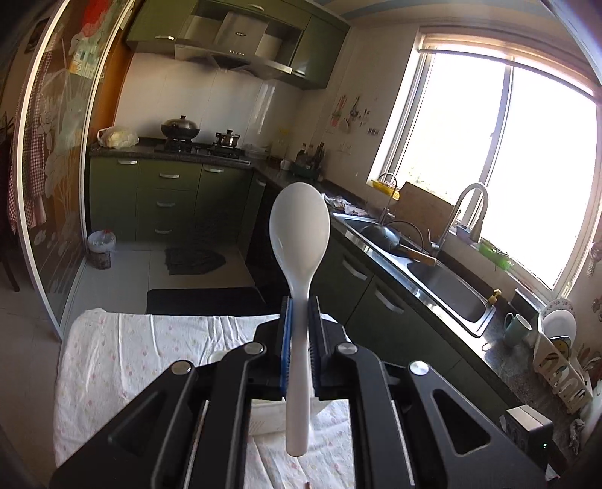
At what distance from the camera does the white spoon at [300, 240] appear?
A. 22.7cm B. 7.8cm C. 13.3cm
C
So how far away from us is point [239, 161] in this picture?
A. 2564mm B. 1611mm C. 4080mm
B
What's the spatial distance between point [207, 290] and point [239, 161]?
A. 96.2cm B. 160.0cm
A
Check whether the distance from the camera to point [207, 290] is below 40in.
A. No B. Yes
A
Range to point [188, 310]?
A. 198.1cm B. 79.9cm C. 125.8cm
C
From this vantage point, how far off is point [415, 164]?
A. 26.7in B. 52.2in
B
